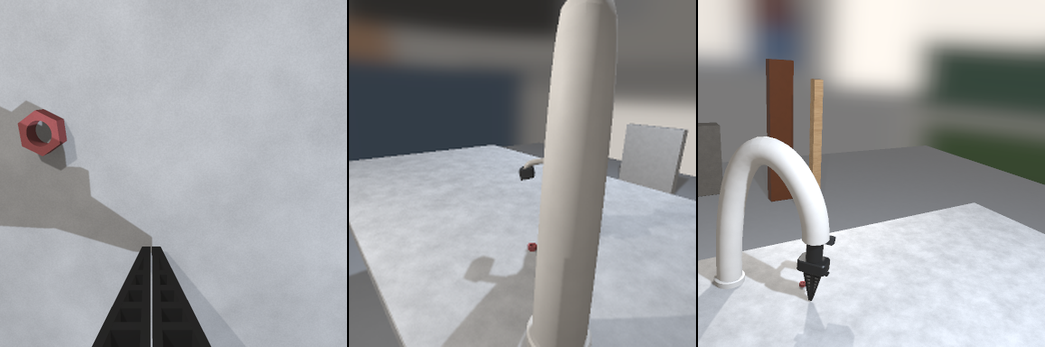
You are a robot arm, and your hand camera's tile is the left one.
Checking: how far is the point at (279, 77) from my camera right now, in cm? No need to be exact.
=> roughly 14 cm
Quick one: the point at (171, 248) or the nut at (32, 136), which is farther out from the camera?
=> the point at (171, 248)
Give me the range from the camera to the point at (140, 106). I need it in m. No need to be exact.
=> roughly 0.14 m
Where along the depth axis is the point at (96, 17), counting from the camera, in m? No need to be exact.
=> roughly 0.13 m
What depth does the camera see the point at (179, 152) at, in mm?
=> roughly 149 mm
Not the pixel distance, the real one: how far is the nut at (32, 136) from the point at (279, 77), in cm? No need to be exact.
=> roughly 12 cm
